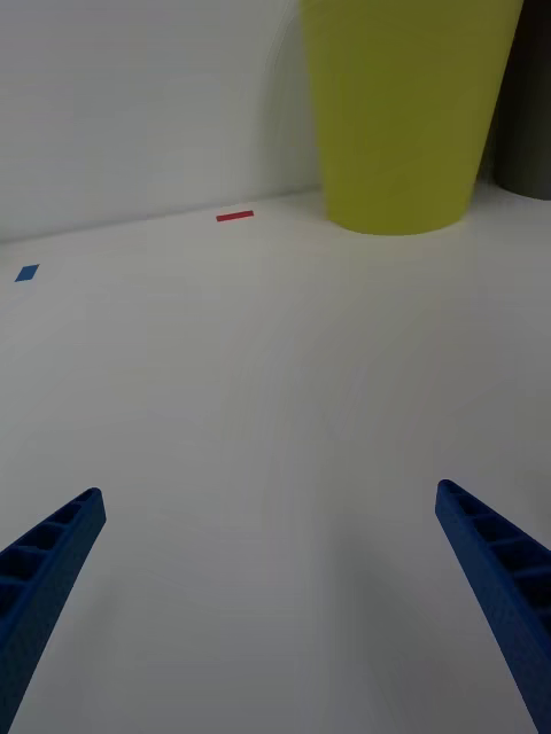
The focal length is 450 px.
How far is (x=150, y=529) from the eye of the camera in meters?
0.229

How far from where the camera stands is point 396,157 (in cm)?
40.7

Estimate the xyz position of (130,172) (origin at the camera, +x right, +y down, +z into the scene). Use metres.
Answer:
(-0.176, -0.242, 0.551)

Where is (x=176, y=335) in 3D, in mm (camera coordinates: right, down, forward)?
(-79, -27, 365)

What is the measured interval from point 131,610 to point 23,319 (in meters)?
0.307

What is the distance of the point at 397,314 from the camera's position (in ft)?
1.157

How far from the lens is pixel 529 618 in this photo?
93 mm

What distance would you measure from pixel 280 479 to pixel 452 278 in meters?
0.249

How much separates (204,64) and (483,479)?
1.634 feet

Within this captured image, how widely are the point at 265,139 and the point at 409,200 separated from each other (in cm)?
21.5

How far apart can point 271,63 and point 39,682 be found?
0.568m

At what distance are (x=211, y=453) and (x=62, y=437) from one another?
100 mm

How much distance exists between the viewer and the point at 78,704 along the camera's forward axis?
0.173 meters

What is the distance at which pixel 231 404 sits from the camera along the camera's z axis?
0.966ft

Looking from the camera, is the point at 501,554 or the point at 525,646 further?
the point at 501,554

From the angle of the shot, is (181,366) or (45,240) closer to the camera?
(181,366)

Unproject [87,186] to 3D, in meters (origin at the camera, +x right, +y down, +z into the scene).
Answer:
(-0.230, -0.226, 0.553)

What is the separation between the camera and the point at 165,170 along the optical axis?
1.823 ft

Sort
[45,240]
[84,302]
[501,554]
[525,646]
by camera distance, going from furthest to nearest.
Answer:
[45,240]
[84,302]
[501,554]
[525,646]

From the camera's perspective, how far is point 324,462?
9.87 inches

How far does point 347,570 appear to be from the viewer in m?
0.204

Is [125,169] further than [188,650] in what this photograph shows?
Yes

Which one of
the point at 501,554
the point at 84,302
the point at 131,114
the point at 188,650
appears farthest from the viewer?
the point at 131,114
